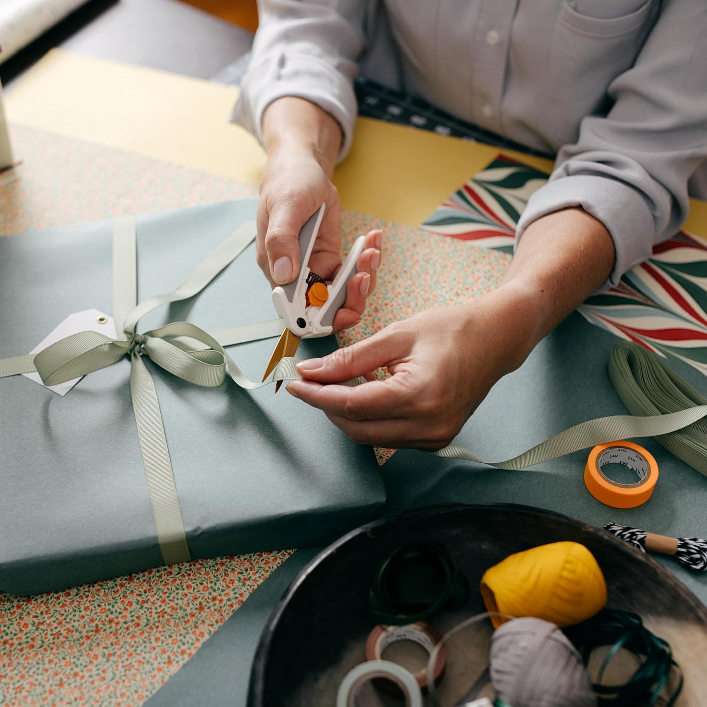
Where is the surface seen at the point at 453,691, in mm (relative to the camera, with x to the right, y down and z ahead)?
(70, 236, 478)

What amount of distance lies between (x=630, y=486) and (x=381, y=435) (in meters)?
0.24

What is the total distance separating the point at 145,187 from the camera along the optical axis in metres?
0.95

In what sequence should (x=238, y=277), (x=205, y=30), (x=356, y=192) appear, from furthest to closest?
1. (x=205, y=30)
2. (x=356, y=192)
3. (x=238, y=277)

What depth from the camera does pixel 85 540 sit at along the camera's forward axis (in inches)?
22.2

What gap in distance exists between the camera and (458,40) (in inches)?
35.6

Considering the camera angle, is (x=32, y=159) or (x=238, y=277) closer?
(x=238, y=277)

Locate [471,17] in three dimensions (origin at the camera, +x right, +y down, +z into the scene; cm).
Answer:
(15, -43, 87)

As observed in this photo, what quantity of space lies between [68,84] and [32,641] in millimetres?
891

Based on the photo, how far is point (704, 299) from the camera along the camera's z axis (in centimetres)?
81

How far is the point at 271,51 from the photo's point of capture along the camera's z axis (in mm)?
956

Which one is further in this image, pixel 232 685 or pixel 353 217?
pixel 353 217

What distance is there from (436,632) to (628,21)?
2.25 feet

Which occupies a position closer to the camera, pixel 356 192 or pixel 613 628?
pixel 613 628

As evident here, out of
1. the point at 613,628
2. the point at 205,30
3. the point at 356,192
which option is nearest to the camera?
the point at 613,628

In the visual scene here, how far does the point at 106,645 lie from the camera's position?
56 cm

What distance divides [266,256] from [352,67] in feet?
1.44

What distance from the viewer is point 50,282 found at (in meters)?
0.77

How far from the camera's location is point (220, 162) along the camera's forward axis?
991 millimetres

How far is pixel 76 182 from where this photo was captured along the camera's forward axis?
37.4 inches

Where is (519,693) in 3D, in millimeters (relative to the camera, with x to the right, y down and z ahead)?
(102, 208, 420)

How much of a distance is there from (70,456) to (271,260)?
259mm

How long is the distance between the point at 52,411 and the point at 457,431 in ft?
1.26
